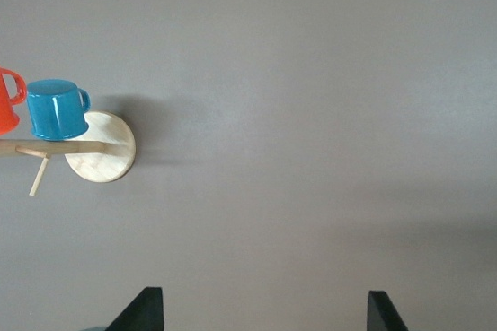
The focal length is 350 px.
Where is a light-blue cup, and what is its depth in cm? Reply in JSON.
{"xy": [57, 105], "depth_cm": 48.1}
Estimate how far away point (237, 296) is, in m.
0.665
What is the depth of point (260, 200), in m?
0.645
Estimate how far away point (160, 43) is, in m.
0.619
